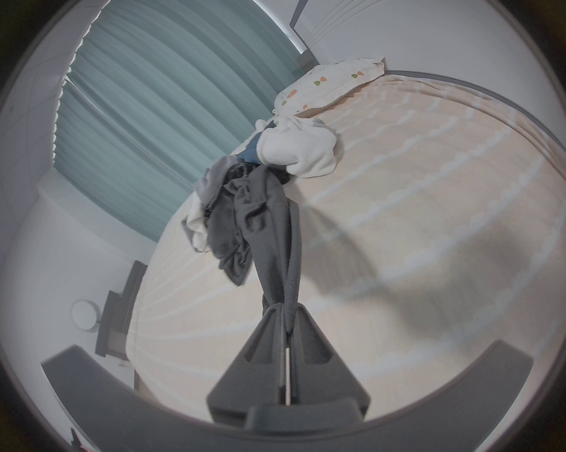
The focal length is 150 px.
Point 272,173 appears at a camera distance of 31.8 cm.
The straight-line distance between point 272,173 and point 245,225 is 14.8 cm.
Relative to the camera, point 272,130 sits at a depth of 27.6 cm.
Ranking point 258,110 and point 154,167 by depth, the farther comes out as point 154,167.
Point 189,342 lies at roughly 25.8 cm from the camera.
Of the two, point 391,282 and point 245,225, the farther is point 245,225.
